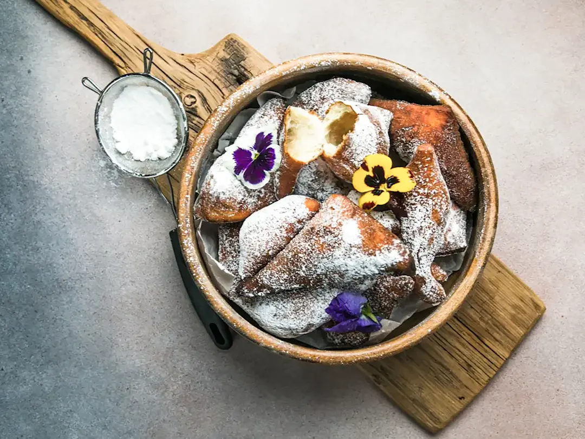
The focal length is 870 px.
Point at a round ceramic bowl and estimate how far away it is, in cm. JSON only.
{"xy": [389, 88], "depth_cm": 67.1}
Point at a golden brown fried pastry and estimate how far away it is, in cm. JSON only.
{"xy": [333, 253], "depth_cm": 60.0}
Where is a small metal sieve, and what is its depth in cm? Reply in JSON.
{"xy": [107, 128], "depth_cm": 72.1}
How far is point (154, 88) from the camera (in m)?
0.715
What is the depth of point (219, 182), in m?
0.638
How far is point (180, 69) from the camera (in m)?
0.730
